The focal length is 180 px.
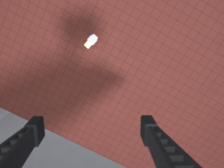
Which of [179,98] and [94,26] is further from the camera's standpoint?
[179,98]

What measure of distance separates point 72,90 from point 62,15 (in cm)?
16.3

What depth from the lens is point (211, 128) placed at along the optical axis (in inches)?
16.82

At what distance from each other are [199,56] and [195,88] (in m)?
0.071

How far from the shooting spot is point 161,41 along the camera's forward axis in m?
0.370

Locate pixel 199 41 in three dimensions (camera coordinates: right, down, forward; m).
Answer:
(0.178, -0.089, 0.372)

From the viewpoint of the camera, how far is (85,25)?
35.7 centimetres

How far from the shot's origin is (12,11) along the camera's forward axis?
345 millimetres

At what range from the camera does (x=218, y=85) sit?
399 mm

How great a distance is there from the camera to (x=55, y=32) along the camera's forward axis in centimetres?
35.9

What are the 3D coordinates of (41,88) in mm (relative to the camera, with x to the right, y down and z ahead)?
(-159, 11, 392)

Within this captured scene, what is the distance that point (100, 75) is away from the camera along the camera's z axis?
15.22 inches

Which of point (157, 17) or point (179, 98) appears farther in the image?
point (179, 98)

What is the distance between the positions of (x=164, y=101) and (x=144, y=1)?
0.718ft

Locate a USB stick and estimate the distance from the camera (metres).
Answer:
(91, 41), 0.357 metres

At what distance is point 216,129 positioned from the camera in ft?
1.404

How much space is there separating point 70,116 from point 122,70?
0.528ft
